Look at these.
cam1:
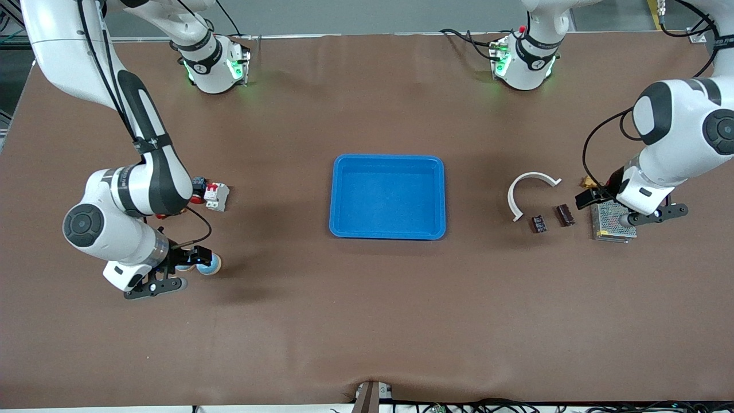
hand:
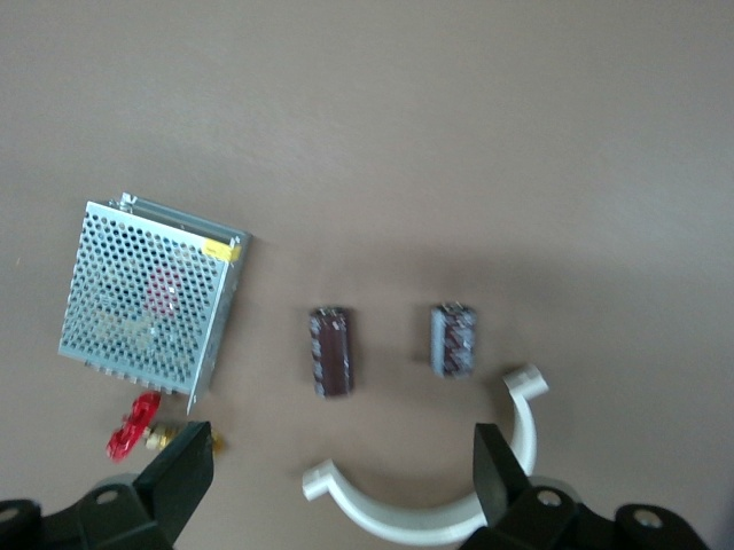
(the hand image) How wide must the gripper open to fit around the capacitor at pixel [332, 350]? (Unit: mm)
The capacitor at pixel [332, 350] has a width of 28 mm.

